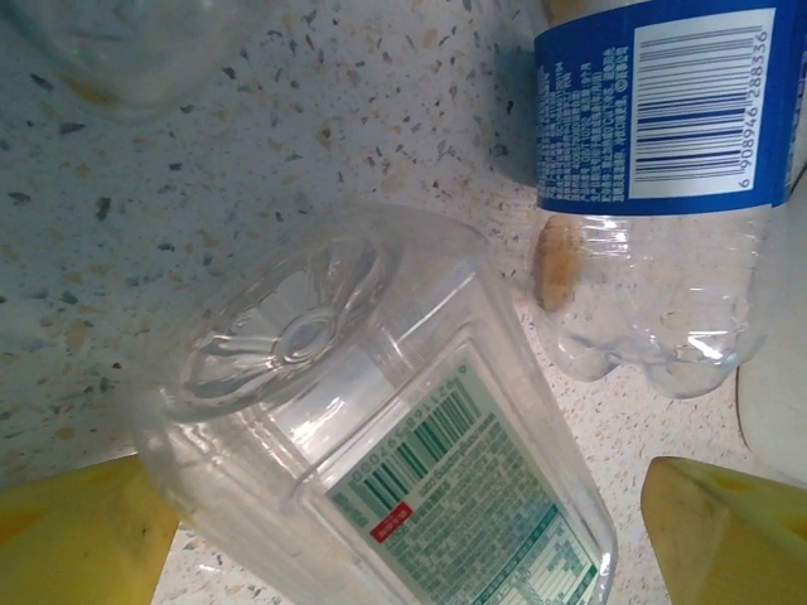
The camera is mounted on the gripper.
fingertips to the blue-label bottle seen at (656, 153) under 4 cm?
No

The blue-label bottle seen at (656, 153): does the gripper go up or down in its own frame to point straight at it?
Up

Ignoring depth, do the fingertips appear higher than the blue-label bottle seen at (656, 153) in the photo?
No

